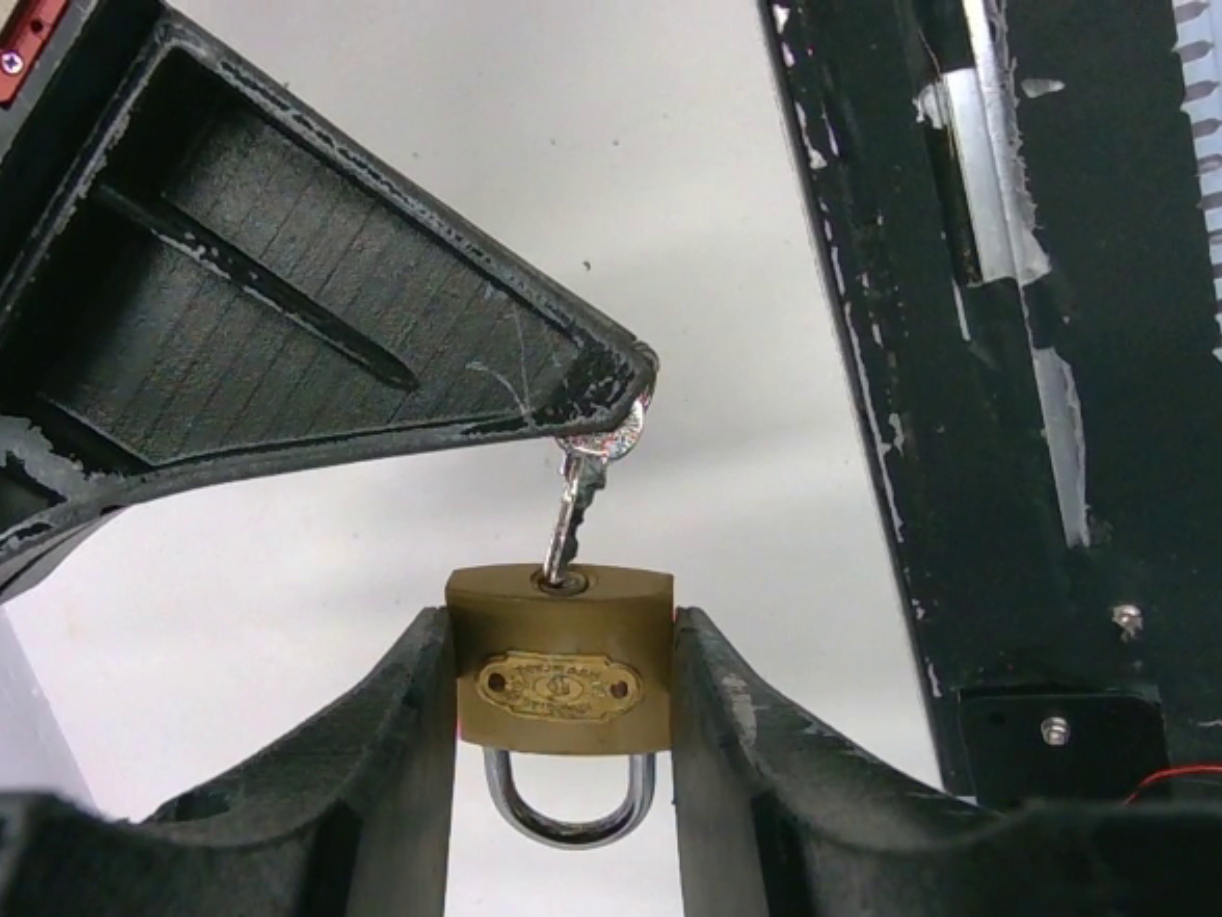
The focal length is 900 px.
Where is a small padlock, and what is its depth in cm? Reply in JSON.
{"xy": [562, 645], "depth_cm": 13.8}
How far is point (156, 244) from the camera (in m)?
0.126
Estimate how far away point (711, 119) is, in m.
0.334
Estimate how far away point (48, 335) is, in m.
0.125
